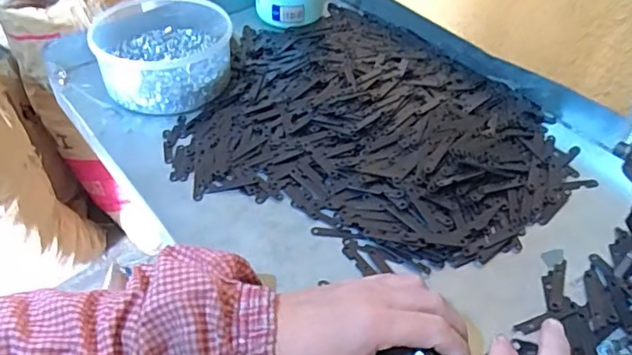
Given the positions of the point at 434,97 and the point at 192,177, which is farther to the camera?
the point at 434,97

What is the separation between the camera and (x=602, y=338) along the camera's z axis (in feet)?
1.34

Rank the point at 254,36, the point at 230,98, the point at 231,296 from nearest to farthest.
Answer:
the point at 231,296, the point at 230,98, the point at 254,36

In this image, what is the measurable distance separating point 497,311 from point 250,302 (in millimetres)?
190

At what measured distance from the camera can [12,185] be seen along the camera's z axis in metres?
1.11

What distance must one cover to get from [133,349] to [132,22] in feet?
1.46

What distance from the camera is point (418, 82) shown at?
0.60 meters

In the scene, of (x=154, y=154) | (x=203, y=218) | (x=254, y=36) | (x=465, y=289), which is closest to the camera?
(x=465, y=289)

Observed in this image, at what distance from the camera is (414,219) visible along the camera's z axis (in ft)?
1.54

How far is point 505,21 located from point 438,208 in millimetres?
1142

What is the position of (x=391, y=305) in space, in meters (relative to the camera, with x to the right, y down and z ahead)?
(0.047, 0.080, 0.349)

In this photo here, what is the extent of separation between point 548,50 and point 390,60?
0.88 meters

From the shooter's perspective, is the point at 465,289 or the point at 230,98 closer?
the point at 465,289

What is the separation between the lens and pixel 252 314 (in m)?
0.35

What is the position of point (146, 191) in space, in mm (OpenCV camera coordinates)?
(-155, 12, 499)

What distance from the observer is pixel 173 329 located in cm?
33.8

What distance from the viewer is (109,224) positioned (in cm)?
149.3

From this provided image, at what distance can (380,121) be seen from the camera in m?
0.54

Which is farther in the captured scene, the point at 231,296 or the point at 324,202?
the point at 324,202

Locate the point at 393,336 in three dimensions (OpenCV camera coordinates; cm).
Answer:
(4.6, 9.6, 33.6)

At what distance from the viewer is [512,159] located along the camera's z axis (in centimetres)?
52.9

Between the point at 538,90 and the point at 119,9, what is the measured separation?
1.582 feet

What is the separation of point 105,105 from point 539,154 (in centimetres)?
45.1
